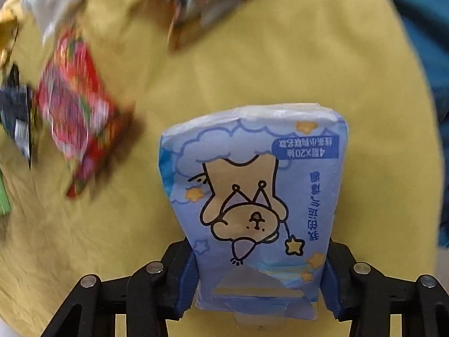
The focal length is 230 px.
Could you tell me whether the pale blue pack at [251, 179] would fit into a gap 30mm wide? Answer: no
